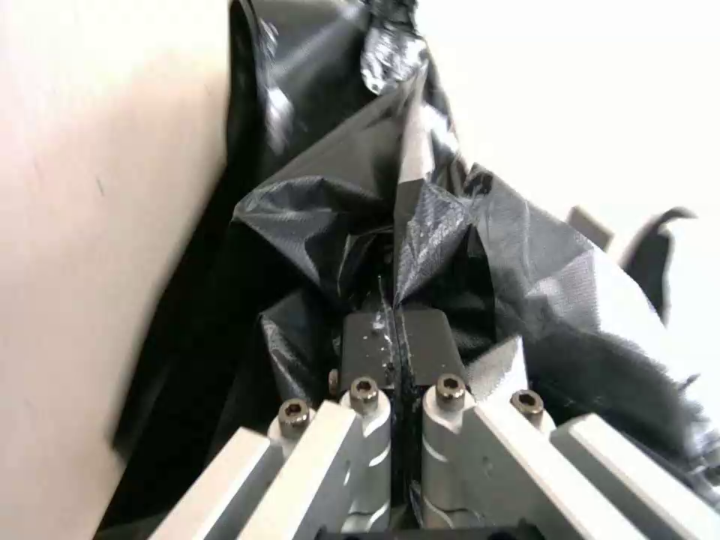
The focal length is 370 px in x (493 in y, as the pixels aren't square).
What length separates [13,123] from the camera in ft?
0.602

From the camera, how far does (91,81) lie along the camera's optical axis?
0.654 feet

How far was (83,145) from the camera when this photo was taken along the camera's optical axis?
204 millimetres

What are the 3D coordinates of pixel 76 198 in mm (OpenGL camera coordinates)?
(-167, 34, -211)

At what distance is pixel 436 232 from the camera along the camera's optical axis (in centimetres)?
16.1

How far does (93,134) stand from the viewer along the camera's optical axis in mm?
206

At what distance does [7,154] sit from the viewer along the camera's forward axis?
0.610 ft

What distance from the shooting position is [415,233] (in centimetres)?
15.8

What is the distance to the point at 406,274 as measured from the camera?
0.155 meters

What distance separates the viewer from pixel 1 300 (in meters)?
0.207
